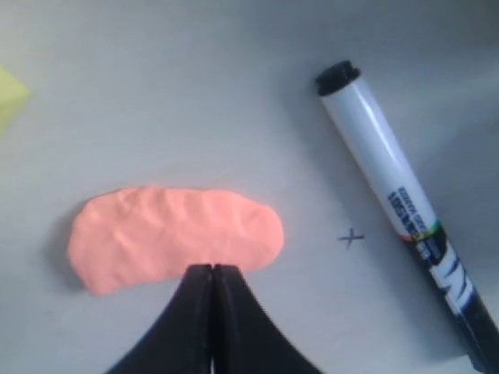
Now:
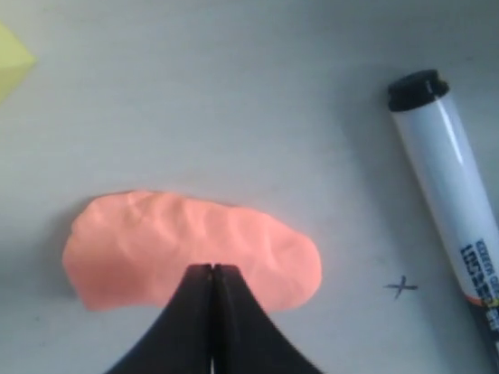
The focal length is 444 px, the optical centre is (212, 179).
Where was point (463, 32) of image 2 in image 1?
[365, 28]
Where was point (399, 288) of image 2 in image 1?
[349, 239]
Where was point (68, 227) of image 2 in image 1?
[69, 228]
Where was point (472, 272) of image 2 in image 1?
[400, 214]
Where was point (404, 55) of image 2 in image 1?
[323, 51]
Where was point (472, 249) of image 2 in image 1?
[396, 195]
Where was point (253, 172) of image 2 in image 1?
[218, 160]
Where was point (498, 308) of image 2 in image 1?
[424, 240]
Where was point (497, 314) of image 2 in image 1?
[424, 245]
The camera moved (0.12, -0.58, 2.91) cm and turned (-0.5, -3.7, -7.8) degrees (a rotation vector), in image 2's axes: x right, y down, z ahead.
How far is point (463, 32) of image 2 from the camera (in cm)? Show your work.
Same point in image 1: (365, 28)
Lens distortion: small
Corrected for the turn = (365, 28) rotated by (0.5, 3.7, 7.8) degrees = (418, 44)
Disparity in x = 418 - 463 = -45 px
Pixels from centre = 418 - 212 = 206 px
Depth = (focal length * move right - pixels from centre * move ahead) / disparity = (444 * 0.12 - 206 * 2.91) / (-45) = (53.28 - 599.46) / (-45) = -546.18 / (-45) = 12.1 cm
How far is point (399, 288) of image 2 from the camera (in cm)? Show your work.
Same point in image 1: (349, 239)
Lens distortion: small
Corrected for the turn = (349, 239) rotated by (0.5, 3.7, 7.8) degrees = (371, 257)
Disparity in y = 257 - 288 = -31 px
Pixels from centre = 257 - 179 = 78 px
Depth = (focal length * move down - pixels from centre * move ahead) / disparity = (444 * (-0.58) - 78 * 2.91) / (-31) = (-257.52 - 226.98) / (-31) = -484.5 / (-31) = 15.6 cm
